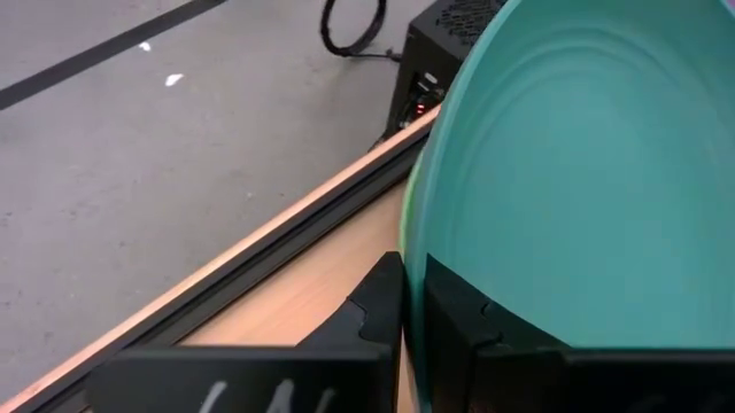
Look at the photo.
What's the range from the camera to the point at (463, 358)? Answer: 2.5 in
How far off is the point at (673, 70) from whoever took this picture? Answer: 5.9 in
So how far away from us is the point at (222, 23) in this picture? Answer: 54.0 in
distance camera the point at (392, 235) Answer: 10.1 in
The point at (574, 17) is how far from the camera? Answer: 5.0 in
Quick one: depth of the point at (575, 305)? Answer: 5.6 in
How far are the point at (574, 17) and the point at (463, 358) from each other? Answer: 5.0 in
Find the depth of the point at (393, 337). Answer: 2.4 in
